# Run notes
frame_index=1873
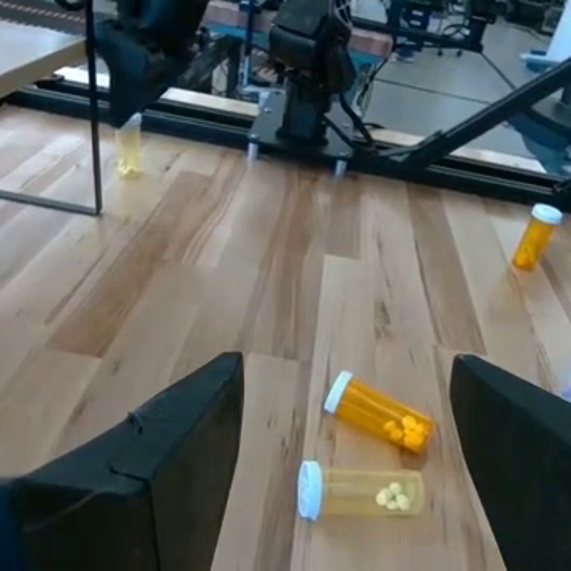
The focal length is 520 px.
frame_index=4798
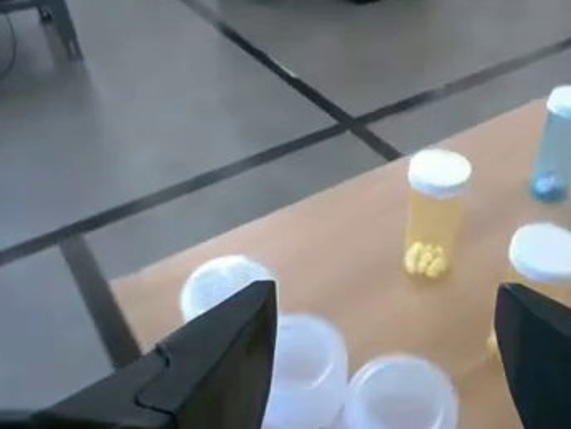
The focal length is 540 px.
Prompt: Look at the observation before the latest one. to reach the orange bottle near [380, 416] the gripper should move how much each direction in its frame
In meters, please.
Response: The move that takes the tool tip to the orange bottle near [380, 416], in its own frame, is 0.030 meters right, 0.118 meters down and 0.163 meters forward.

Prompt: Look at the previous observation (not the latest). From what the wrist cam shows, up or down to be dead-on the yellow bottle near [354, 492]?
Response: Pointing the TCP at the yellow bottle near [354, 492] means moving it in the image down.

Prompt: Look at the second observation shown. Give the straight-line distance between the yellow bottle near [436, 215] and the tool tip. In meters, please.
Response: Measured at the fingertips, my distance to the yellow bottle near [436, 215] is 0.132 meters.

